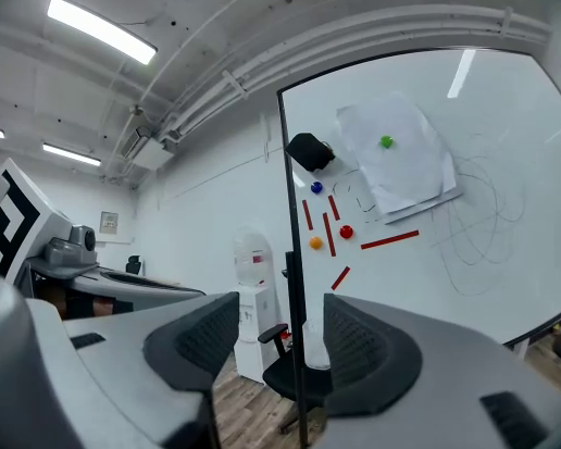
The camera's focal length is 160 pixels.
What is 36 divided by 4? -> 9
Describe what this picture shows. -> A gripper's two grey fingers with black pads point into a white-walled room with a whiteboard, a water dispenser, a black chair and ceiling lights.
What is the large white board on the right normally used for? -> Writing and drawing
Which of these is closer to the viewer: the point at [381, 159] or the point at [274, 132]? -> The point at [381, 159].
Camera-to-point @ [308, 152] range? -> 38cm.
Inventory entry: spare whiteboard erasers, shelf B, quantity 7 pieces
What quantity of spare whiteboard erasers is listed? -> 7 pieces
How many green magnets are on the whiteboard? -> There is one green magnet.
